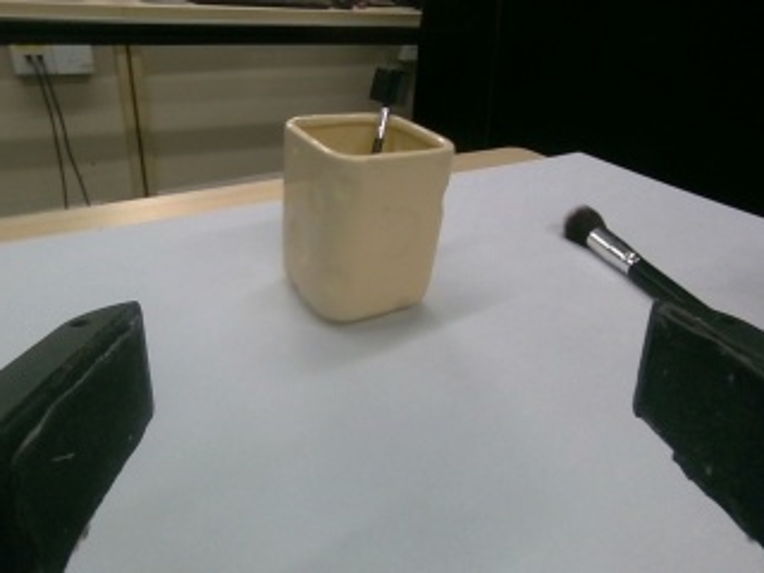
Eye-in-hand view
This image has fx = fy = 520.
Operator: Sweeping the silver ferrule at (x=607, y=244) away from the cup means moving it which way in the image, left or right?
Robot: right
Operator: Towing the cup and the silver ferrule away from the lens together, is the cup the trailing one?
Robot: yes
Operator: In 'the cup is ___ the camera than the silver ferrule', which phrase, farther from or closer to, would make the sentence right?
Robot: closer to
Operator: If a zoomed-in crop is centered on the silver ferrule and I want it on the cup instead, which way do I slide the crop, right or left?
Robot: left
